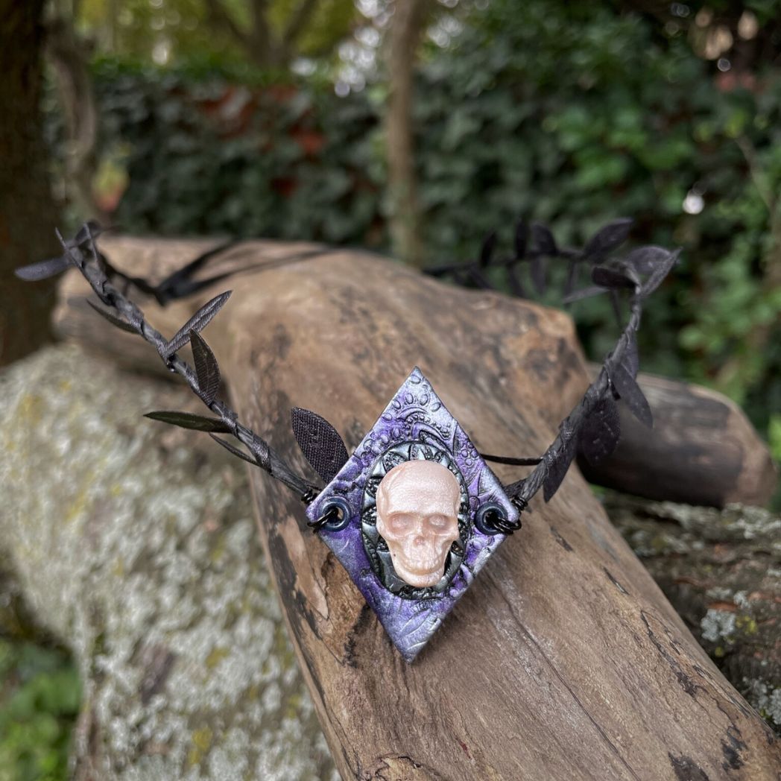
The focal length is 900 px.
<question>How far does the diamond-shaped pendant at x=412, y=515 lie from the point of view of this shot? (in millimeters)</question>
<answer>201mm.</answer>
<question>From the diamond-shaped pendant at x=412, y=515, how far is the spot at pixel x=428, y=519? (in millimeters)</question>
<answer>~4mm</answer>
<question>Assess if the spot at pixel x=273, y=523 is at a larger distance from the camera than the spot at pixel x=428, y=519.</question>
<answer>Yes</answer>
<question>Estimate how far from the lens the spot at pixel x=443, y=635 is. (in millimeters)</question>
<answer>Somewhere near 212mm.</answer>
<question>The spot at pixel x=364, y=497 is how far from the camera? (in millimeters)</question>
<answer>It's roughly 212mm from the lens.</answer>
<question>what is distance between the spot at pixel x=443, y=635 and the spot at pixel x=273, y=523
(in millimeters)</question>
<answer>Just about 56mm.</answer>
